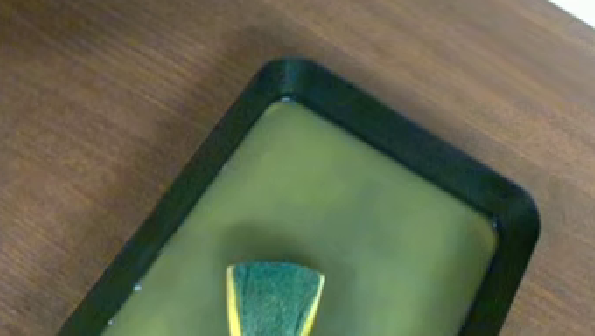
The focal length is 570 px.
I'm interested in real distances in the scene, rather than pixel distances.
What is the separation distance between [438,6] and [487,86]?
76 mm

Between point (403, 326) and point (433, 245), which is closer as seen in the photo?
point (403, 326)

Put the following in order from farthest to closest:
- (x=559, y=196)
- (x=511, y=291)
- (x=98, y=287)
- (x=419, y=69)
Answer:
(x=419, y=69)
(x=559, y=196)
(x=511, y=291)
(x=98, y=287)

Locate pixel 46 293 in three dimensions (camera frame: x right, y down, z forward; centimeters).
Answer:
(-13.2, 6.7, 31.1)

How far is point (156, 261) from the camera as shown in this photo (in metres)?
0.32

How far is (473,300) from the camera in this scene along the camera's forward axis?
33.7 centimetres

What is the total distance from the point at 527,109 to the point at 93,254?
0.31 metres

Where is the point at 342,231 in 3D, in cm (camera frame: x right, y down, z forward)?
(2.8, 3.9, 34.5)

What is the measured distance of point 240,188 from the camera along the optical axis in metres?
0.35

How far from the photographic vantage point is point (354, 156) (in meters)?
0.37

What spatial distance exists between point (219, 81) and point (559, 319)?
268 millimetres

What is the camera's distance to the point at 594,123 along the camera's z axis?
411 millimetres

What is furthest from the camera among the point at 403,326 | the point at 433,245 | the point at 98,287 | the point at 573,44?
the point at 573,44

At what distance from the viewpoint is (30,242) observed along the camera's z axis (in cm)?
32.2

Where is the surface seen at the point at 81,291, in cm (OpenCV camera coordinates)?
(-11.5, 6.7, 31.4)

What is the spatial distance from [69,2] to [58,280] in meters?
0.18

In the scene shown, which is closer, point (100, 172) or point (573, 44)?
point (100, 172)

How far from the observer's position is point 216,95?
0.38 meters

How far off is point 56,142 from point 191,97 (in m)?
0.08

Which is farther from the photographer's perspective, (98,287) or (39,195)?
(39,195)

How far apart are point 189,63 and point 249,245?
0.427ft

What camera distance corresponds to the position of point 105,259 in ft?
1.06

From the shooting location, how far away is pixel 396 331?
0.32m
